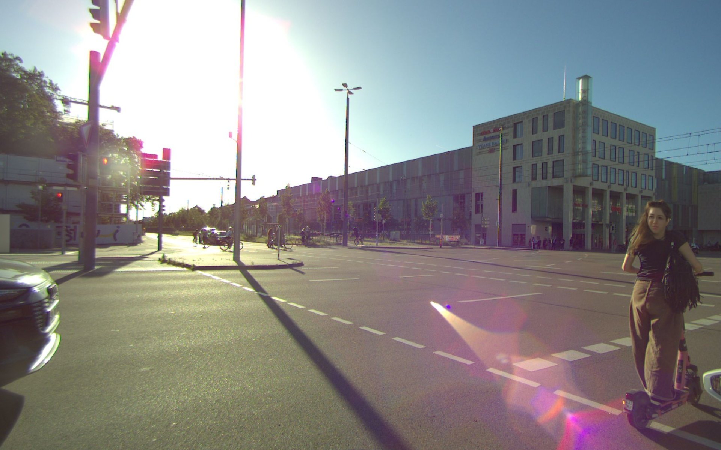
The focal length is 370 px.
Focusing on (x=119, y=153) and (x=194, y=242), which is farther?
(x=119, y=153)

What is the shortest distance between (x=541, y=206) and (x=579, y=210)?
954cm

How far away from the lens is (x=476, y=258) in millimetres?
17763

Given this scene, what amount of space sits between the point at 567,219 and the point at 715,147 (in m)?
37.4

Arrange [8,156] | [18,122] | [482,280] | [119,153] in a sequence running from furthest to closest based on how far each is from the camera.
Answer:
[119,153] → [18,122] → [8,156] → [482,280]

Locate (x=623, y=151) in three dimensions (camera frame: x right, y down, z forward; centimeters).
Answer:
(4351, -1222, 6188)

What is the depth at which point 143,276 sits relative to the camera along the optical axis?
9262 millimetres

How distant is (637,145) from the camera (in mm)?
64339

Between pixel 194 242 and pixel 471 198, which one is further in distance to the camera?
pixel 471 198

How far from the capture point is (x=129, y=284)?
26.3ft

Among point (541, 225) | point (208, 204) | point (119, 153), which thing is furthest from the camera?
point (208, 204)

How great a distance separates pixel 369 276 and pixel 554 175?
5337 centimetres

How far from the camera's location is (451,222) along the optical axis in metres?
65.1

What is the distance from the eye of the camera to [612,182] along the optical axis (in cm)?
6005

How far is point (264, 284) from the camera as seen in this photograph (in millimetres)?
8750

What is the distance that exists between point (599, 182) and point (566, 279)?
56.8 m

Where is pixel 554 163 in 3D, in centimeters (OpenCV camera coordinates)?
(2858, -925, 5530)

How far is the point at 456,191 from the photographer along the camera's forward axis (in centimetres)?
7061

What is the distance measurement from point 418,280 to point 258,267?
16.5ft

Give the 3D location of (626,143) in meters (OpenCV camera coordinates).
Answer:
(44.42, -13.72, 62.44)

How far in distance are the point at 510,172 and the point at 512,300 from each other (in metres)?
58.3

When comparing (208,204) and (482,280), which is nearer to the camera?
(482,280)

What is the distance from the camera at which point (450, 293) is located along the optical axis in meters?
8.28
